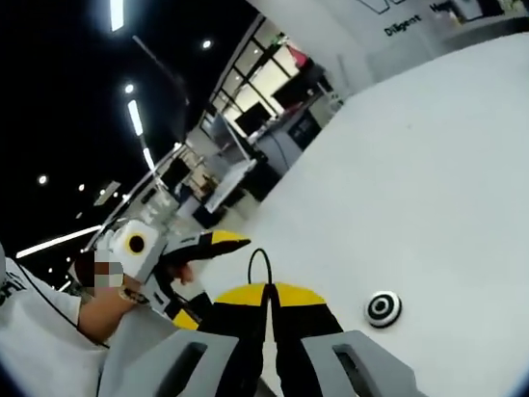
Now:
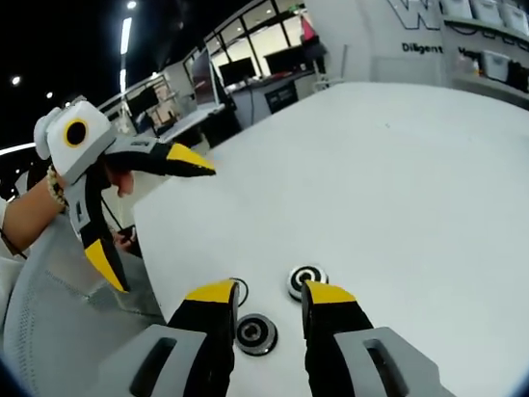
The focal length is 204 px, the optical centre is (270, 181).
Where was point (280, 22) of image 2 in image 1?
[271, 58]
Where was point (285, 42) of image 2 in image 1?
[284, 75]
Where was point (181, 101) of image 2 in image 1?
[211, 162]
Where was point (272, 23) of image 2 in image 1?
[264, 61]
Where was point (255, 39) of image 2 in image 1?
[256, 81]
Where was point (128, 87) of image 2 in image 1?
[156, 163]
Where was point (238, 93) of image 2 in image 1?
[262, 140]
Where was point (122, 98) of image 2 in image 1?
[154, 175]
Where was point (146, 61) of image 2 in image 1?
[165, 135]
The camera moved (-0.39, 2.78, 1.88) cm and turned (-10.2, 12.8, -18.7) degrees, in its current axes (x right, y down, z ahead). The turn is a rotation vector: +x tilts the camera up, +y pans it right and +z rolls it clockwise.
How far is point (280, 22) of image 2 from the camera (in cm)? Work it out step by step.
Match in image 1: (271, 58)
Lens distortion: too large to triangulate
Depth ≈ 269.0 cm
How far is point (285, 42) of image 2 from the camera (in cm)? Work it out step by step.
Match in image 1: (284, 75)
Lens distortion: too large to triangulate
Depth ≈ 289.8 cm
